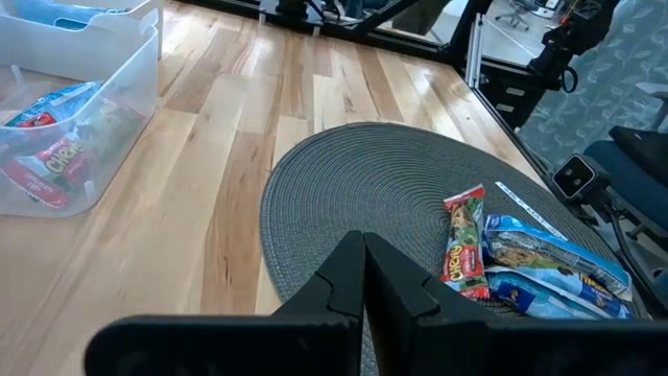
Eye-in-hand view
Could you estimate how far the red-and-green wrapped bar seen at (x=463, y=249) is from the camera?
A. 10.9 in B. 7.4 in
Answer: A
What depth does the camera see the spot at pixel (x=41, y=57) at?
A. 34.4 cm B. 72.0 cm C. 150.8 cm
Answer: A
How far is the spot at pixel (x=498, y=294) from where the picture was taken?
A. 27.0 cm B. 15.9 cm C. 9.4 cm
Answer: A
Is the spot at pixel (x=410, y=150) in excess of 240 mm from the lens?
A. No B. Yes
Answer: B
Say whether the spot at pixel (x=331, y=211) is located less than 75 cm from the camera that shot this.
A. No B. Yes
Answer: B
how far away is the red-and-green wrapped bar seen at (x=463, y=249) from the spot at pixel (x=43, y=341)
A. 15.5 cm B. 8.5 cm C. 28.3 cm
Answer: C
